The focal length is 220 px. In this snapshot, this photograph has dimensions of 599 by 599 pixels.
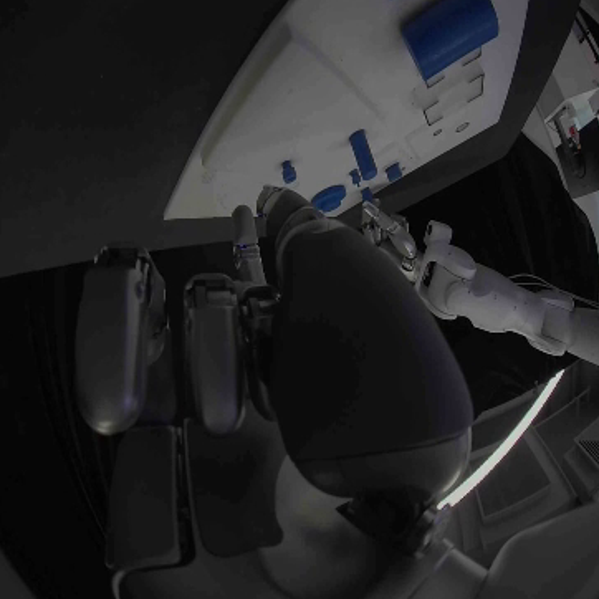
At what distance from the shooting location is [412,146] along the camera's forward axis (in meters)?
0.259

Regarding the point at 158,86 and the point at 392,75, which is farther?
the point at 392,75

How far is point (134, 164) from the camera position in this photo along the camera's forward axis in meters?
0.140

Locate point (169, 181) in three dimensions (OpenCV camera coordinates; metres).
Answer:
(-0.128, -0.089, 0.181)

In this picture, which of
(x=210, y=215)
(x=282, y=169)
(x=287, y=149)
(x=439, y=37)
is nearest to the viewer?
(x=439, y=37)

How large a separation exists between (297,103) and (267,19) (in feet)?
0.169

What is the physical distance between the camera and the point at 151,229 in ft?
0.804

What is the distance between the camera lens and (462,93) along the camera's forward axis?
138mm

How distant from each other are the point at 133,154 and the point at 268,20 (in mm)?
132

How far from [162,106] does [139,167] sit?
2.45 inches

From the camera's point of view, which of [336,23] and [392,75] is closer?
[336,23]

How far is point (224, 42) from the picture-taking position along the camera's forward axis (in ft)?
0.281

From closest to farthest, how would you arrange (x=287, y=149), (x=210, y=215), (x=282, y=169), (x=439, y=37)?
(x=439, y=37) < (x=287, y=149) < (x=282, y=169) < (x=210, y=215)

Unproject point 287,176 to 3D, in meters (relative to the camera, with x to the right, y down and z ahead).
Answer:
(-0.012, -0.092, 0.194)

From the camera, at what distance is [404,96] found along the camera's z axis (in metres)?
0.162

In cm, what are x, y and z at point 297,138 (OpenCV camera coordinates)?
(-0.2, -10.7, 16.4)

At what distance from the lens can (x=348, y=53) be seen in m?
0.108

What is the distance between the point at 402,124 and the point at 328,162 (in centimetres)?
10.1

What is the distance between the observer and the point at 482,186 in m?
0.851

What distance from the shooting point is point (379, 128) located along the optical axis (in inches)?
7.23

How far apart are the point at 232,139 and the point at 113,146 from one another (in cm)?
9.5

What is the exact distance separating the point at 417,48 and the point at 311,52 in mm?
70

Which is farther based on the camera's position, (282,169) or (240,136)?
(282,169)
